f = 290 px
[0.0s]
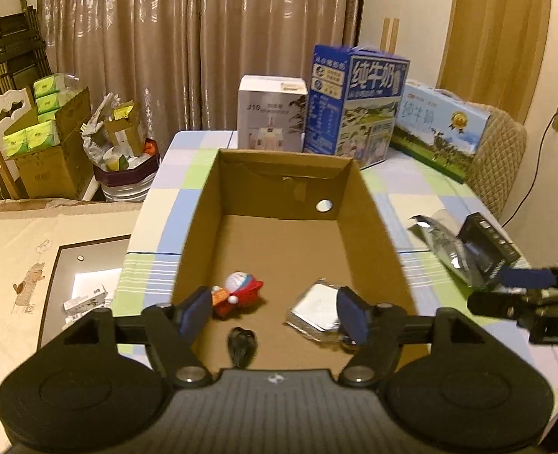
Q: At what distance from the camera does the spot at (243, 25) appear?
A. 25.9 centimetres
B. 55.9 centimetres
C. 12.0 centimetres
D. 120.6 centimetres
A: D
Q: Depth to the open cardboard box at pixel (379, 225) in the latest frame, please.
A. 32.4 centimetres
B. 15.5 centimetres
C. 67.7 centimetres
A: A
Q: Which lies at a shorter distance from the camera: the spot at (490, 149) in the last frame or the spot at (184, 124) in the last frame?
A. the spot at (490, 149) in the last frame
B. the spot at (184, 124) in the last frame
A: A
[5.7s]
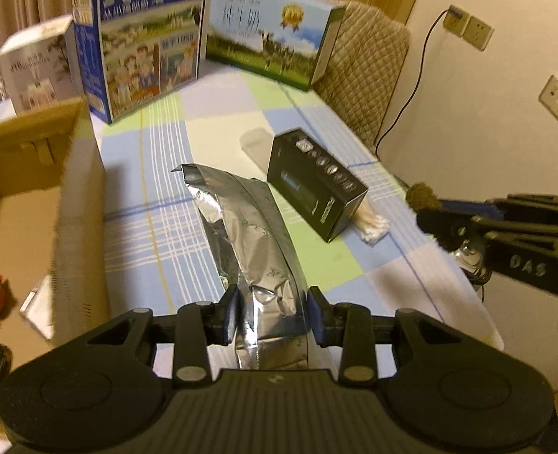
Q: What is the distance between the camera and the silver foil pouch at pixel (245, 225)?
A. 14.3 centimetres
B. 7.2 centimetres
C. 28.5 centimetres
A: A
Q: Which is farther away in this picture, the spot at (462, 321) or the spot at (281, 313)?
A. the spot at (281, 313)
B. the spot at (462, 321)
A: B
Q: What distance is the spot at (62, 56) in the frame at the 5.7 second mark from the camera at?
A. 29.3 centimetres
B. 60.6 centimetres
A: A
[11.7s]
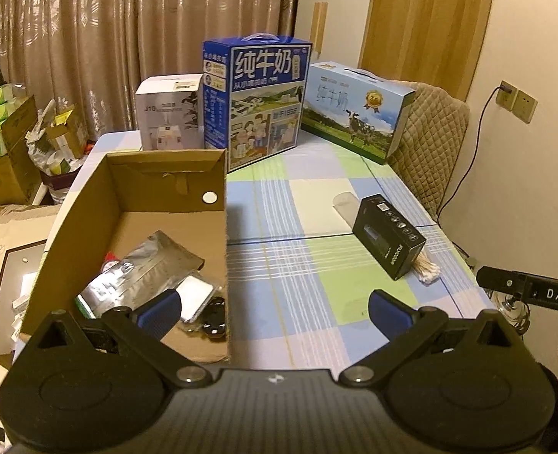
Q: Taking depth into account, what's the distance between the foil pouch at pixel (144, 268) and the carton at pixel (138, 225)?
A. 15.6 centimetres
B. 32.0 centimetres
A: A
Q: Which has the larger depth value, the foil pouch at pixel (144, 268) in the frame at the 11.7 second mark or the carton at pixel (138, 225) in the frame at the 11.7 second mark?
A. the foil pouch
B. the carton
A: B
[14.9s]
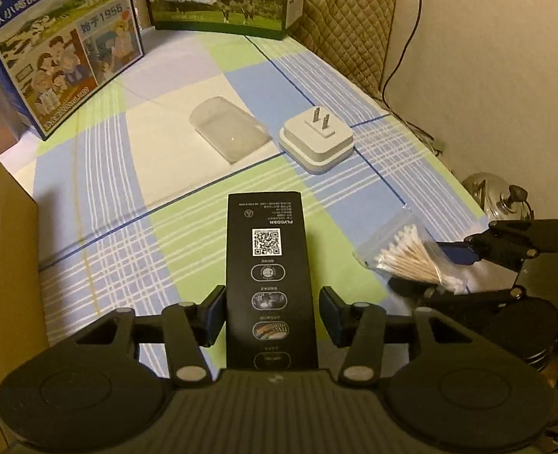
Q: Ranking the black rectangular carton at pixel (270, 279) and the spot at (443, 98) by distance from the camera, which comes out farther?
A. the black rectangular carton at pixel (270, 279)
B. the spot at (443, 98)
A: B
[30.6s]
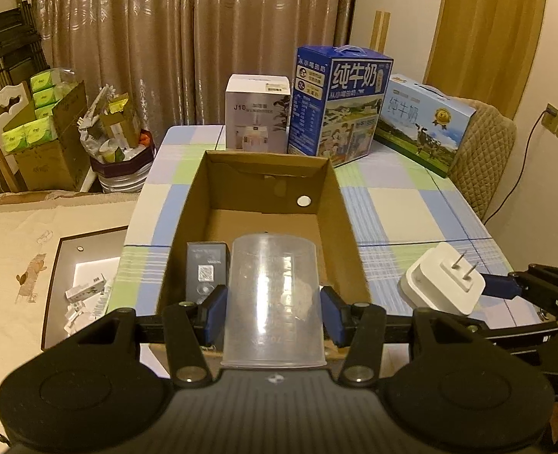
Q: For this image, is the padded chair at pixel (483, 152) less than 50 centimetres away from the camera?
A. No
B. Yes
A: A
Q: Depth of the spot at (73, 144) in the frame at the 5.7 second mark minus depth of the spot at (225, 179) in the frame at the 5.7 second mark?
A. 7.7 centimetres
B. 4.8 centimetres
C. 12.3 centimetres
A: B
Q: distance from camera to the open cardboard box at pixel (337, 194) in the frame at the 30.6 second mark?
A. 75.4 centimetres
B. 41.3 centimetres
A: B
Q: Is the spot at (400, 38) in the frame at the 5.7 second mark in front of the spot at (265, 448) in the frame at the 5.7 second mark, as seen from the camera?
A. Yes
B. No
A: B
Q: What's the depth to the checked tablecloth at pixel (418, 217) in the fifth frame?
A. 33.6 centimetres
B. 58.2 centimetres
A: B
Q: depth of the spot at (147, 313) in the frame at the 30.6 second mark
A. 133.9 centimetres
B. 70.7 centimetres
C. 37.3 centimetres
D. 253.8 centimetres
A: C
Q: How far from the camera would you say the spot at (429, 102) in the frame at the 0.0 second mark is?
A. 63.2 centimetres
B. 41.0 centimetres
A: A
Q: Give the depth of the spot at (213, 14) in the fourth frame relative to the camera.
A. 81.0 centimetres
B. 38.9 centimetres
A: B
